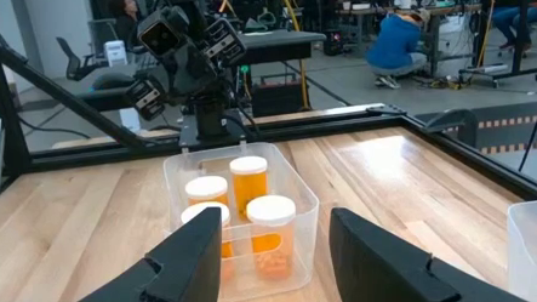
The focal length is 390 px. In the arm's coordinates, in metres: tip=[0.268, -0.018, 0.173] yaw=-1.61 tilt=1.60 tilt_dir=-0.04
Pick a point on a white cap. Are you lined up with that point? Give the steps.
White cap: at (272, 209)
Going straight down, the gripper lands: below the picture
Error right in the picture ≈ 0.004 m
Error up in the picture ≈ 0.221 m
Picture right, in the arm's axes = (cos(yaw), sin(yaw)) = (cos(-1.61), sin(-1.61)) = (-0.039, -0.999)
Picture up, in the arm's axes = (-sin(yaw), cos(yaw)) = (0.999, -0.039)
Move = error right × picture right + error up × picture up = 0.004 × (-0.039, -0.999) + 0.221 × (0.999, -0.039) = (0.221, -0.013) m
Goal = tip + move = (0.268, -0.018) + (0.221, -0.013) = (0.489, -0.031) m
Length of the move = √(0.221² + (-0.013)²) = 0.221 m
Lined up (within 0.02 m)? 0.221 ≥ 0.02, so no
